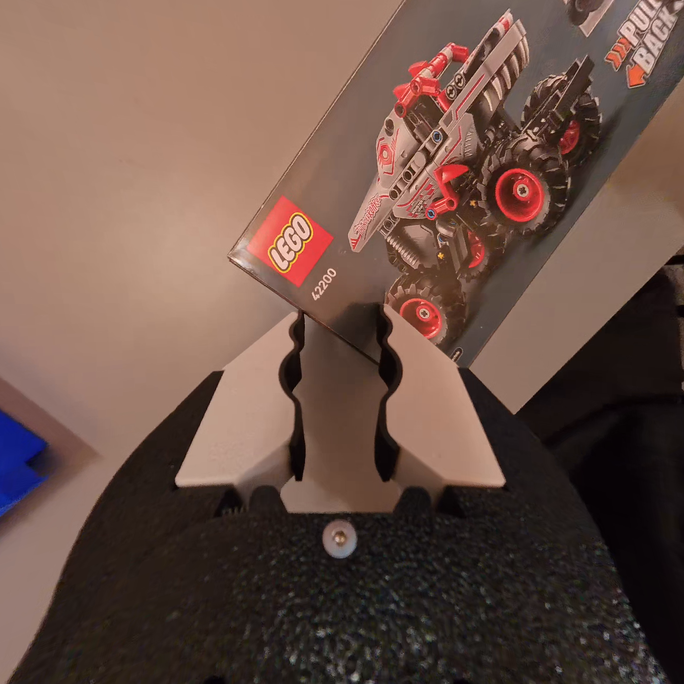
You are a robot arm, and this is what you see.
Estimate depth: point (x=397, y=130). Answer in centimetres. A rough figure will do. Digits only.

13

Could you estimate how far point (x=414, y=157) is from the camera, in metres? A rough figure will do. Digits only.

0.14

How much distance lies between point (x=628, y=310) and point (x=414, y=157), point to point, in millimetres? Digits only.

351

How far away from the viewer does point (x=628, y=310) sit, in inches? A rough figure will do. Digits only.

13

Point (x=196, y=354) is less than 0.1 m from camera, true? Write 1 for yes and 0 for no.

0

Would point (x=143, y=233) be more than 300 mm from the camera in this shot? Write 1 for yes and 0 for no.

0

